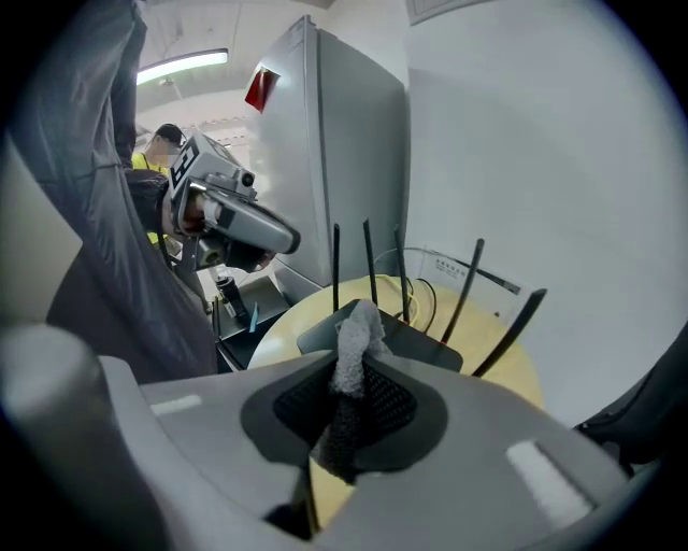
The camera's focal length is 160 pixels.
Pixel (x=338, y=259) closer than pixel (x=306, y=311)?
(1) Yes
(2) No
Answer:
1
Is pixel (x=367, y=322) or the router at (x=425, y=345) the nearer one?
(1) the router at (x=425, y=345)
(2) pixel (x=367, y=322)
Answer:
2
Pixel (x=277, y=264) farther than pixel (x=485, y=294) by?
(1) 34in
(2) 18in
Answer:
2
What's the z-distance of the grey cloth at (x=354, y=338) from the camera?
(1) 2in
(2) 8in
(3) 1in
(4) 4in
Answer:
4
Find the distance between the grey cloth at (x=354, y=338) and pixel (x=255, y=165).
(1) 61in
(2) 17in
(3) 32in
Answer:
3
